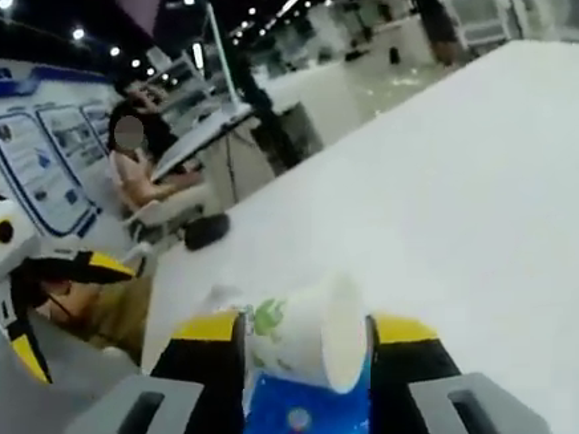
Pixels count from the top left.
What is the true 3D distance from the blue packet at (302, 430) to the white table at (535, 185)? (in m) 0.300 m.
What is the true 3D distance from the cup at (299, 333) to the seated person at (133, 171)? (in m) 1.635 m.
What is the true 3D distance from the point at (117, 377) to the point at (264, 16)? (in m) 5.321 m.
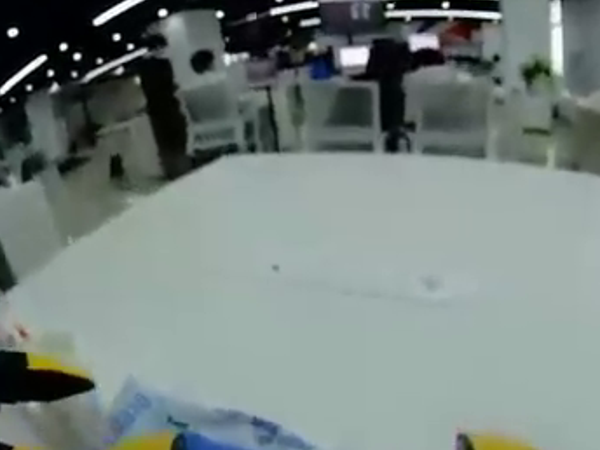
What is the true 3D distance from the point at (68, 112) to the point at (234, 316)? (in m) 5.642 m.
What is the true 3D distance from the point at (286, 121) to the point at (468, 115)? (in m) 2.384 m.
What is the true 3D distance from the point at (131, 136) to the point at (398, 360)? (in m) 4.820 m.
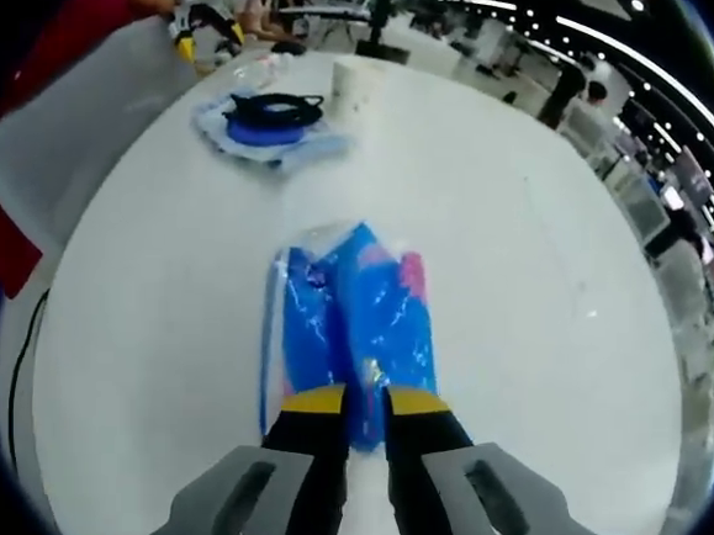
What is the true 3D distance from the point at (264, 89) to the point at (305, 413)? (in m) 0.467 m.
What is the true 3D distance from the point at (562, 186) to the point at (466, 395)? (in m) 0.505 m.
What is the true 3D distance from the point at (186, 445) to the point at (284, 332)? (in m) 0.101 m.
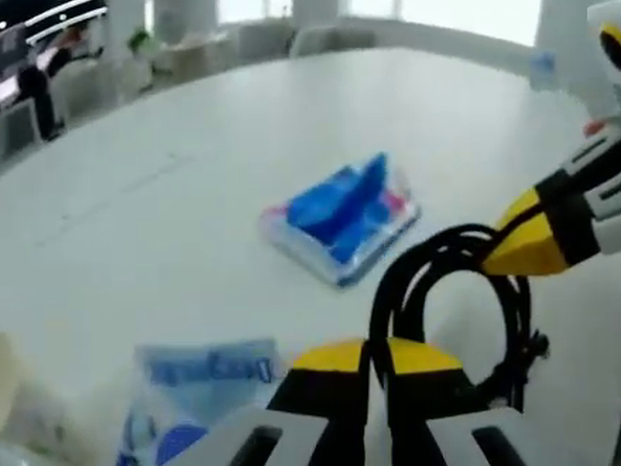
What is the true 3D distance from the round white table at (191, 148) to the blue-and-white pouch at (201, 391)? (in m) 0.382 m.
What is the true 3D distance from the point at (322, 40) to the blue packet at (340, 213)? (in m) 1.330 m.
What is the true 3D distance from the point at (144, 259) to the point at (338, 139)? (in m) 0.314 m.
